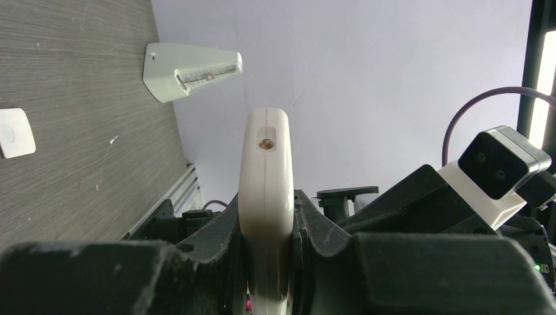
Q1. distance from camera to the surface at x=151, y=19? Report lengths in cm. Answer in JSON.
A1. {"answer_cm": 65.0}

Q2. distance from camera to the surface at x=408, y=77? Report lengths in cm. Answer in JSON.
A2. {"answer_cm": 74.8}

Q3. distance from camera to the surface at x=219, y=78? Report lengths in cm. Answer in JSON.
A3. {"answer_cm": 63.2}

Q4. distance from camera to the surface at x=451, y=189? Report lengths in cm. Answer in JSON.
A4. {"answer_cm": 21.6}

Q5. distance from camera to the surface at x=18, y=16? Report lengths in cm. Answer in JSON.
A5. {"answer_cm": 31.3}

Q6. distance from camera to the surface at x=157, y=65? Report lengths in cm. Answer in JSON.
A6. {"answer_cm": 59.0}

